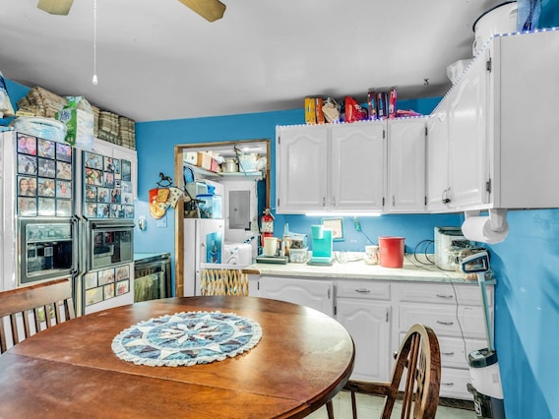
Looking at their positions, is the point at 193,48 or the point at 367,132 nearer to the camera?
the point at 193,48

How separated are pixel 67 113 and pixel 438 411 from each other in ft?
11.7

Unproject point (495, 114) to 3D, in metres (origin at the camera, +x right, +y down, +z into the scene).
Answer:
(0.96, -0.42, 1.46)

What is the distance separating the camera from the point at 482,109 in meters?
1.55

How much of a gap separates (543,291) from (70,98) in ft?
11.3

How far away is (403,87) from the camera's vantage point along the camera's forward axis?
2834mm

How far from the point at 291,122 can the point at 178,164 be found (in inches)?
56.2

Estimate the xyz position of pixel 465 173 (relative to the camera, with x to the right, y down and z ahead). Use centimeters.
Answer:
(101, -20, 179)

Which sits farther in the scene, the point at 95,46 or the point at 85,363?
the point at 95,46

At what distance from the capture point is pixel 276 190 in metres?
3.15

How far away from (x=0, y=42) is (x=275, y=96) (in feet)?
6.69

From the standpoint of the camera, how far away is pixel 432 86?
283 cm

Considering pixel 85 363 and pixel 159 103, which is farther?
pixel 159 103

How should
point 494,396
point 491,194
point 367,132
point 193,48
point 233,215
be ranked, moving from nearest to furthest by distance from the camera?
1. point 491,194
2. point 494,396
3. point 193,48
4. point 367,132
5. point 233,215

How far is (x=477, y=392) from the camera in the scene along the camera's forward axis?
1854 millimetres

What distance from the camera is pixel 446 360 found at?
7.67 ft

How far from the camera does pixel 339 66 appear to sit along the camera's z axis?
245 centimetres

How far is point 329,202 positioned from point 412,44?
1.33m

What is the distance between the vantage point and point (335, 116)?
2.89m

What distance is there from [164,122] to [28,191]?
77.8 inches

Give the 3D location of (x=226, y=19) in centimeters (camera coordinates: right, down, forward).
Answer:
(-31, -110, 183)

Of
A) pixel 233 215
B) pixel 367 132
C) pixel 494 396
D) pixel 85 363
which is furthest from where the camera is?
pixel 233 215

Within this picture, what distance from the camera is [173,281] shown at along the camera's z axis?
12.2 ft
